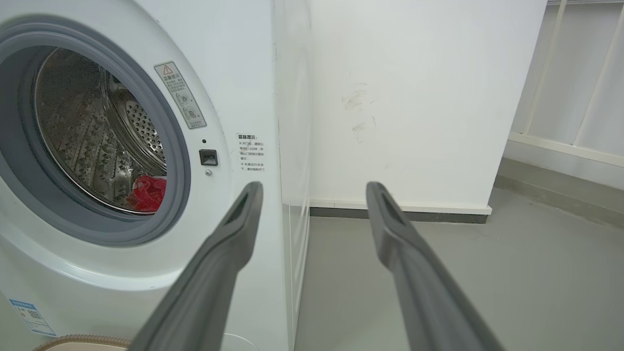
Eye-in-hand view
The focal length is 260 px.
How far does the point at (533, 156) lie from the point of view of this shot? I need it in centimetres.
134.4 centimetres
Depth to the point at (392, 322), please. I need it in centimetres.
65.6 centimetres
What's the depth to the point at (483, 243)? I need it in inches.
36.5 inches
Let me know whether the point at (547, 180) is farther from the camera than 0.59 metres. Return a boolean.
True
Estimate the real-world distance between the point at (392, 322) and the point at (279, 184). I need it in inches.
21.1 inches
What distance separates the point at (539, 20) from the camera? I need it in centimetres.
71.9 centimetres
